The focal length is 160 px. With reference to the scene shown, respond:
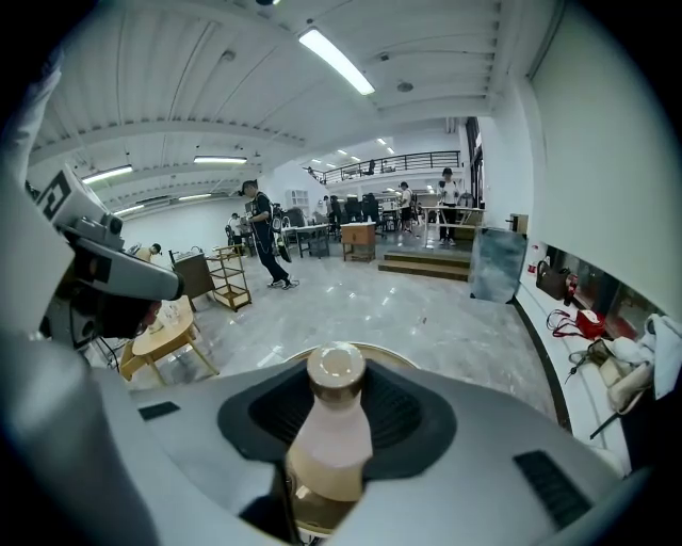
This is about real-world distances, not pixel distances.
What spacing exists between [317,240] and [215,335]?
113.76 inches

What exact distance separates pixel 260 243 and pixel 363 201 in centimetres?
265.6

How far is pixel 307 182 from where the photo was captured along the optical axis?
4728 millimetres

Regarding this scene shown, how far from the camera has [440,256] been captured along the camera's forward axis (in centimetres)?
240.5

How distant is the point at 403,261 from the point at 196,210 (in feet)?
20.881

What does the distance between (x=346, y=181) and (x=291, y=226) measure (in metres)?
2.424

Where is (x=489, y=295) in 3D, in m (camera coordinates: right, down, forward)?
(1.671, 0.182, 1.434)

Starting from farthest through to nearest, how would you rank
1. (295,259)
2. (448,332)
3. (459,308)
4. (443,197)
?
(295,259)
(443,197)
(459,308)
(448,332)

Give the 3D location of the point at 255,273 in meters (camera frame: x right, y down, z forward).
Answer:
(-1.815, -0.130, 3.174)

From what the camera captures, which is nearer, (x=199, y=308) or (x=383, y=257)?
(x=199, y=308)

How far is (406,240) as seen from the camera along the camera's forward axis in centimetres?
358.8

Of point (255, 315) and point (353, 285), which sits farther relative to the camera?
point (353, 285)

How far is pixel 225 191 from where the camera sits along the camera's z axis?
4.553 m

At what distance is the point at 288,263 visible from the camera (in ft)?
11.747

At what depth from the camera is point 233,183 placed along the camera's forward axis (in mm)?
4507

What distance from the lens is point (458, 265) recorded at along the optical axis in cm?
222.5

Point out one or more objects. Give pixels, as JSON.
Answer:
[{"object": "container", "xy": [327, 431]}]

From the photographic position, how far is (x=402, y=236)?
4.075m
